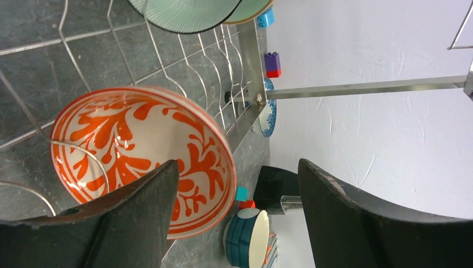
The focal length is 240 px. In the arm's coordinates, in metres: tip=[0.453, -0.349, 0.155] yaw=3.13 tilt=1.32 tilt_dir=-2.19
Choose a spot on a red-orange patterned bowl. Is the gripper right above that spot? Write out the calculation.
Red-orange patterned bowl: pixel (140, 125)
Where the gripper would land: (225, 164)
Offset right in the picture ≈ -0.009 m
Offset up in the picture ≈ 0.026 m
Picture right, in the arm's axes = (cos(yaw), sin(yaw)) = (cos(3.13), sin(3.13)) = (-1.000, 0.012)
Picture up, in the arm's axes = (-sin(yaw), cos(yaw)) = (-0.012, -1.000)
Move = offset right × picture right + offset up × picture up = -0.009 × (-1.000, 0.012) + 0.026 × (-0.012, -1.000) = (0.009, -0.026) m
Target = tip + move = (0.453, -0.349) + (0.009, -0.026) = (0.462, -0.375) m
Distance to move = √(0.009² + (-0.026)²) = 0.028 m
Lined up (within 0.02 m)? 0.028 ≥ 0.02, so no
